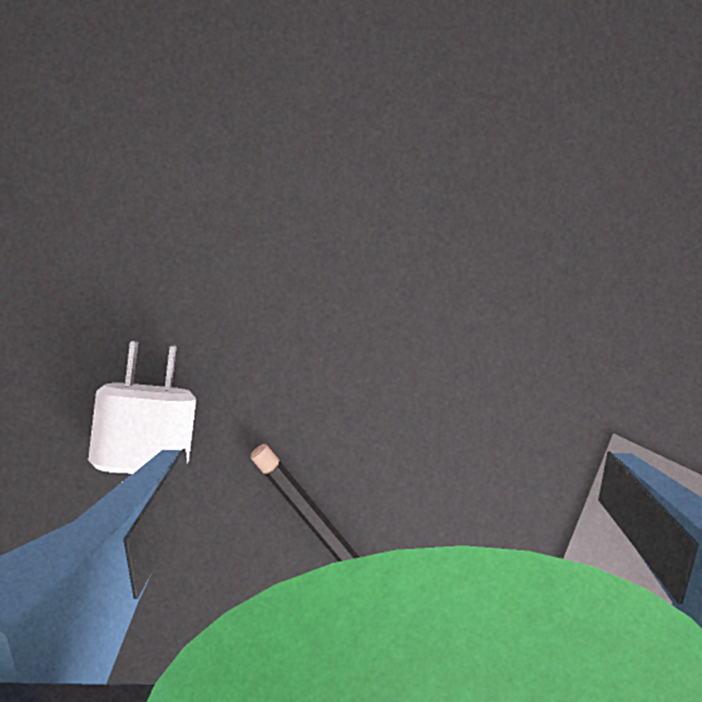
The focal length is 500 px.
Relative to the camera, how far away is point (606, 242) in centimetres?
22.6

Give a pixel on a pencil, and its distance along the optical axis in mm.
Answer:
(302,503), 190 mm

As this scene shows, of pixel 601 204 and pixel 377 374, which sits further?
pixel 601 204

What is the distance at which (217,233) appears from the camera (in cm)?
18.5

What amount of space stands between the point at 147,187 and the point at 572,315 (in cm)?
18.4

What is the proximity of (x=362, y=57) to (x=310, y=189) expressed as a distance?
5.7 cm

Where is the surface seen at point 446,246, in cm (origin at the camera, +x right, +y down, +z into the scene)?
(4.0, -4.4, 20.7)

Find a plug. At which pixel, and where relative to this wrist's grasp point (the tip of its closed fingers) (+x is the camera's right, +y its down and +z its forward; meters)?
(139, 420), offset (-0.080, -0.007, 0.044)

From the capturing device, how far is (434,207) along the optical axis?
0.20 m

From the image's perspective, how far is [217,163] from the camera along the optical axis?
184 millimetres

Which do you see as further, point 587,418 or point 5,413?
point 587,418

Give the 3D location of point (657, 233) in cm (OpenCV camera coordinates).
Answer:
(14.4, -5.5, 23.2)

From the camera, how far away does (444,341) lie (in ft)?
0.69

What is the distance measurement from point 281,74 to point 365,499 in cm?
17.0

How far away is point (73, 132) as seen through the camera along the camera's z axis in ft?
0.56

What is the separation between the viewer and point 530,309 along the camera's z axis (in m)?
0.22

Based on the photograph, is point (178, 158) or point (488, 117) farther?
point (488, 117)

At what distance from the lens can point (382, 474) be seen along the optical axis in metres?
0.20

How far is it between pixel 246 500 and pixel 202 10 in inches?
7.19
